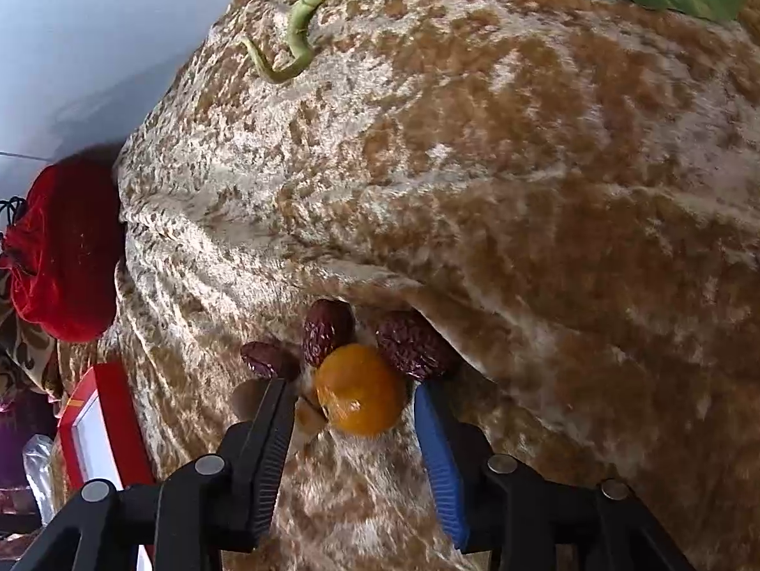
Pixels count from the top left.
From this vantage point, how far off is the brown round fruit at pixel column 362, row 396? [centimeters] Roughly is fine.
12 centimeters
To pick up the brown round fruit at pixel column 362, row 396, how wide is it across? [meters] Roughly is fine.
0.03 meters
